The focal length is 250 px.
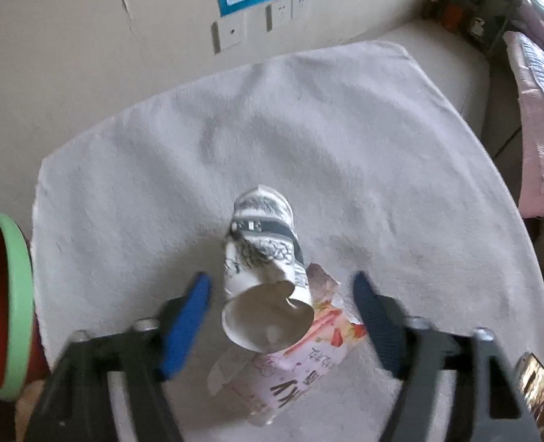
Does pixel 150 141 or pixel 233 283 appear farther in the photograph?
pixel 150 141

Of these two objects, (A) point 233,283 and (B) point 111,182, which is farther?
(B) point 111,182

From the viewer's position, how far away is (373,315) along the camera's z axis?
0.292 feet

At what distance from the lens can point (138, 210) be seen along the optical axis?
0.184 m

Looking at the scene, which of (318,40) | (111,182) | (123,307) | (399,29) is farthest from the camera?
(399,29)

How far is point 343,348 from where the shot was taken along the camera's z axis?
4.93 inches

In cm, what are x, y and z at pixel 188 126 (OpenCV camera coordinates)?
(-8.0, -8.8, 21.1)

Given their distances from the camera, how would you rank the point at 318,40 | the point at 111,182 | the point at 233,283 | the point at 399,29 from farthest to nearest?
1. the point at 399,29
2. the point at 318,40
3. the point at 111,182
4. the point at 233,283

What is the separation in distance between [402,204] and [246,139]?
143mm

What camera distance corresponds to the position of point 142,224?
0.180m

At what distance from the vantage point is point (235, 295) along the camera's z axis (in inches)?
4.03

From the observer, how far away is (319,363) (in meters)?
0.117

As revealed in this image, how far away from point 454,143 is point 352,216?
16.2 cm

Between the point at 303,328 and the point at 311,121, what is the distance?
175mm

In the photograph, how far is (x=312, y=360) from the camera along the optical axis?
11.7 centimetres

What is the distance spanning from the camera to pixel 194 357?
14.7cm

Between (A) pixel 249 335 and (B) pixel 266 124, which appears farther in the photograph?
(B) pixel 266 124

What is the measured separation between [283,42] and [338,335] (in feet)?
2.480

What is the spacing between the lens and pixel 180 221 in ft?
0.594

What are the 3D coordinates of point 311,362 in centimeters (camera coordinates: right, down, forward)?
(2.0, 7.7, 11.6)

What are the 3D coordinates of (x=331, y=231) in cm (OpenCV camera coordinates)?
(4.4, 0.8, 17.6)

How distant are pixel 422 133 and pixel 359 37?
1.016 m

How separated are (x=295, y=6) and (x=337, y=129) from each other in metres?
0.592
